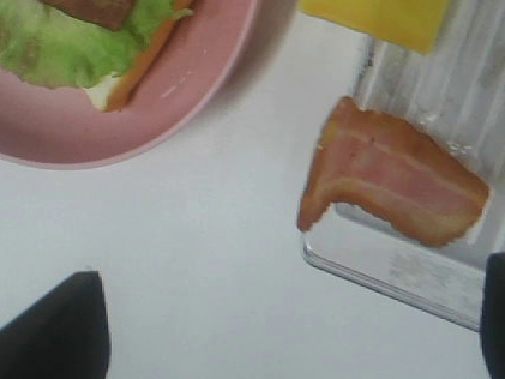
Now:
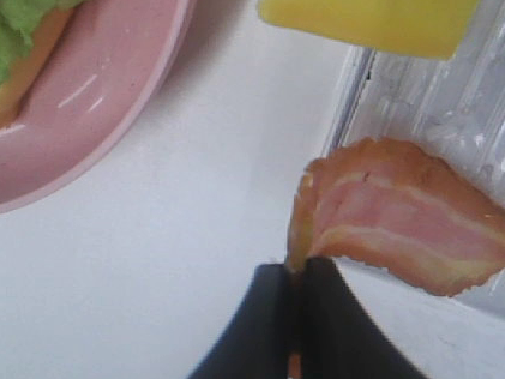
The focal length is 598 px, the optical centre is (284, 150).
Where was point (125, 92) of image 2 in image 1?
[205, 82]
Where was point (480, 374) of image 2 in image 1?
[463, 318]
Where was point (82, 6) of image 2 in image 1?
[181, 23]
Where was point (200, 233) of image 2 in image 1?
[249, 197]
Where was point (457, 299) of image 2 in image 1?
[443, 252]
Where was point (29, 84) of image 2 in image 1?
[139, 77]
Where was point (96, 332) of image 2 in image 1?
[164, 280]
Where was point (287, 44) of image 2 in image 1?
[317, 54]
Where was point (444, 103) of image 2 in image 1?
[428, 96]
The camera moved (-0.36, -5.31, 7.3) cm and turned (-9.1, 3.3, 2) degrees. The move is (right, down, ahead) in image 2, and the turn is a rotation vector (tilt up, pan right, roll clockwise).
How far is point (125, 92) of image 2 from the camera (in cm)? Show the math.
In image 1: (205, 82)
Lens distortion: small
Corrected for the turn = (205, 82) rotated by (9.1, -3.3, -2) degrees = (162, -14)
Shift in y = -14 - 92 = -106 px
Pixels from centre = -14 - 150 = -164 px
Depth = (focal length · move down - pixels from centre · move ahead) / shift = (598 · (-5.31) - (-164) · 7.3) / (-106) = (-3175.38 - (-1197.2)) / (-106) = -1978.18 / (-106) = 18.7 cm
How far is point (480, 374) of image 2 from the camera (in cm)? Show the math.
In image 1: (463, 318)
Lens distortion: small
Corrected for the turn = (463, 318) rotated by (9.1, -3.3, -2) degrees = (425, 212)
Shift in y = 212 - 374 = -162 px
Pixels from centre = 212 - 150 = 62 px
Depth = (focal length · move down - pixels from centre · move ahead) / shift = (598 · (-5.31) - 62 · 7.3) / (-162) = (-3175.38 - 452.6) / (-162) = -3627.98 / (-162) = 22.4 cm
